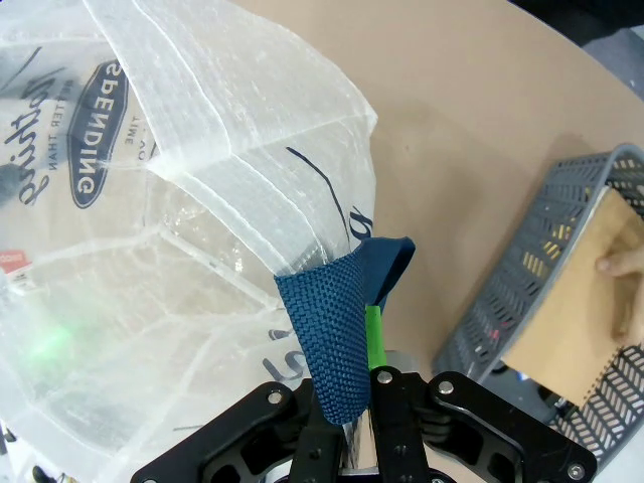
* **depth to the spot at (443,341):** 37.2 cm
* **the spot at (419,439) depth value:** 7.6 cm
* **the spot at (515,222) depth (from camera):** 34.2 cm
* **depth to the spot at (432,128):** 33.9 cm
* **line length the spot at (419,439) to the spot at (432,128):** 32.0 cm
